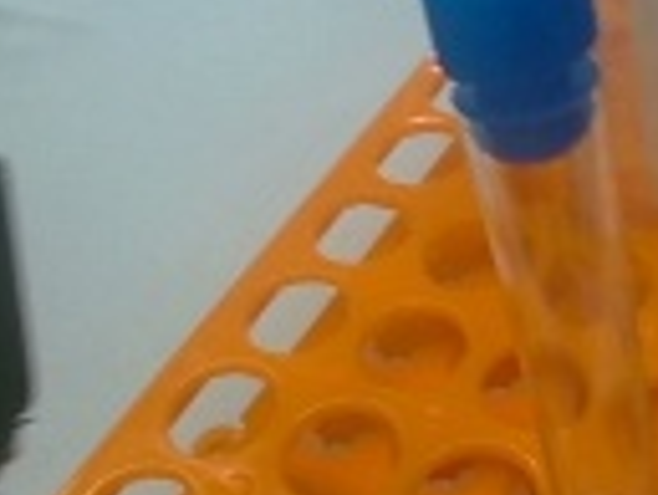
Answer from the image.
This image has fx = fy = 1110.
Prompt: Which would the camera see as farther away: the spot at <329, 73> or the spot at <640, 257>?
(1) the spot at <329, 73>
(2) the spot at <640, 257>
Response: 1

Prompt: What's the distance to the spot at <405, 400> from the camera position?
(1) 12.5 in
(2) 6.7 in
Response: 2

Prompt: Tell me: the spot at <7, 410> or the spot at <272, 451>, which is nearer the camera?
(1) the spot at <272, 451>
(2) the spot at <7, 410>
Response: 2

